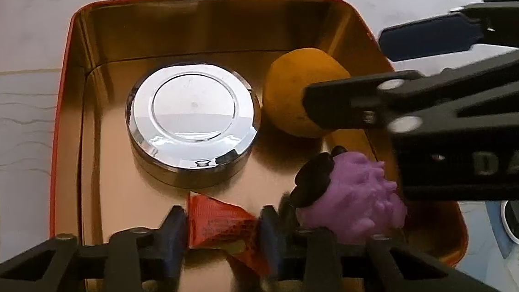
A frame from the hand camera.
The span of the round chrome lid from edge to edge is 7.3 cm.
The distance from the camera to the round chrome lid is 18.5 cm.
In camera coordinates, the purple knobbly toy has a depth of 14.7 cm.
